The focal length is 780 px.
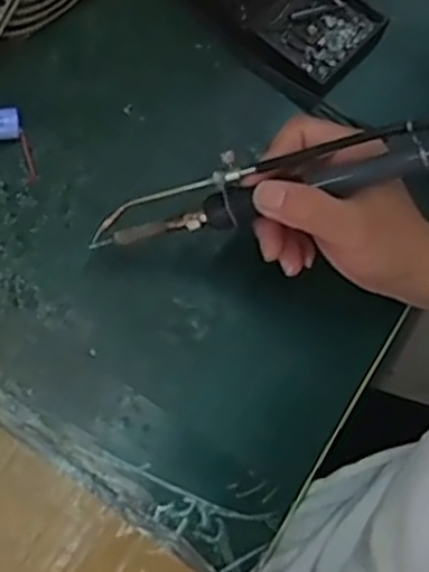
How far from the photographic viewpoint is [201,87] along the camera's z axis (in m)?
0.488

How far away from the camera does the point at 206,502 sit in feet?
1.325

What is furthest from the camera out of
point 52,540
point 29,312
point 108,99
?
point 108,99

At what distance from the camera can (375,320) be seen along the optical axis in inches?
17.32

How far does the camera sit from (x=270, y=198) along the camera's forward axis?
15.07 inches

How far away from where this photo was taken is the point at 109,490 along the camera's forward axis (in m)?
0.401

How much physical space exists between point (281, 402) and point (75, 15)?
10.58 inches

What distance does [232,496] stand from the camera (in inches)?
16.00

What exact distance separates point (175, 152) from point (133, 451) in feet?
0.601

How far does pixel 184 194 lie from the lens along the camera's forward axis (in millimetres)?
407

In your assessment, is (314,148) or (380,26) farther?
(380,26)

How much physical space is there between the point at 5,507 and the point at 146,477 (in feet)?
0.237

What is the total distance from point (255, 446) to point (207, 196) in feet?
0.441

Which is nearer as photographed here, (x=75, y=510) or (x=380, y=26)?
(x=75, y=510)

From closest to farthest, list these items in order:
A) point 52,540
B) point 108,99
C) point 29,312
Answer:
point 52,540 < point 29,312 < point 108,99

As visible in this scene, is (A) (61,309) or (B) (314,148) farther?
(A) (61,309)

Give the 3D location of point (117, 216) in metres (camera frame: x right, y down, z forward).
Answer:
(-0.053, -0.038, 0.415)

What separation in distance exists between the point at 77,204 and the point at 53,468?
0.151 m

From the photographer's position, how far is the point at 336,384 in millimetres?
429

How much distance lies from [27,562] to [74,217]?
0.188 meters

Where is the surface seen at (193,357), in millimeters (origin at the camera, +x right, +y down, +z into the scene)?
(-12, 39, 431)

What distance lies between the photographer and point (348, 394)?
0.427 metres

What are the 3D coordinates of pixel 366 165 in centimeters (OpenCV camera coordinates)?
(7.6, -6.0, 38.9)
